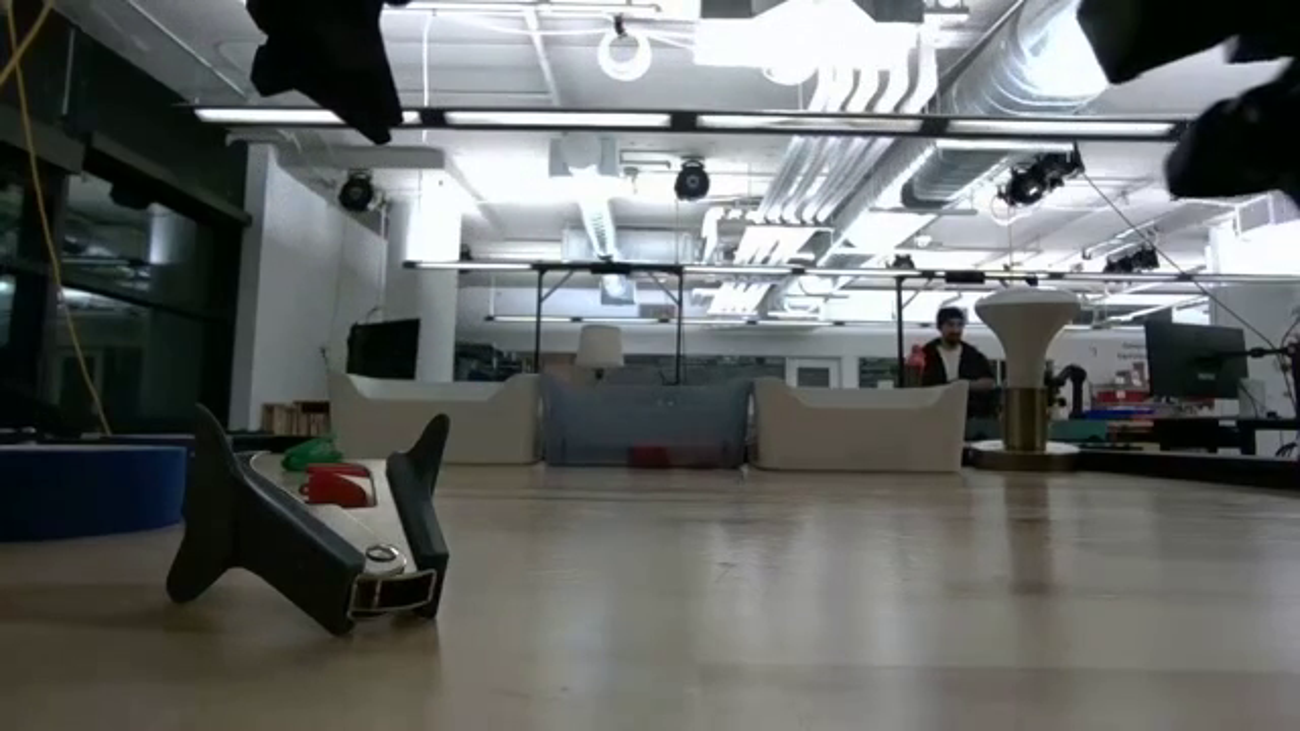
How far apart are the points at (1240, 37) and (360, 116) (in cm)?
45.3
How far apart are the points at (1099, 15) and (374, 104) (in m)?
0.376
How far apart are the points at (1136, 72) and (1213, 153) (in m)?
0.056
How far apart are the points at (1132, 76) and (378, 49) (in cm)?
39.0
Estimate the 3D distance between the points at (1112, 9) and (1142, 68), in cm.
3.0
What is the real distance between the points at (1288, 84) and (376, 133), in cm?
46.4
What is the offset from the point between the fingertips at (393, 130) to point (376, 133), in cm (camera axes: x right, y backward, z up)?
-1.3, -0.7, 0.1
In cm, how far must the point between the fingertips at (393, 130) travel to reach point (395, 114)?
1.9
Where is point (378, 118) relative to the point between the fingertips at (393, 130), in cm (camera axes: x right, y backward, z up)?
-1.3, -0.9, 1.1
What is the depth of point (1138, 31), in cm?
23.9
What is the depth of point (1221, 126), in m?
0.276
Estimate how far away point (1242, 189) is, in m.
0.294
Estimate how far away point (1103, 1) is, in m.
0.247
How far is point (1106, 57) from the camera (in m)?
0.256
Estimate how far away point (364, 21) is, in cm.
39.9
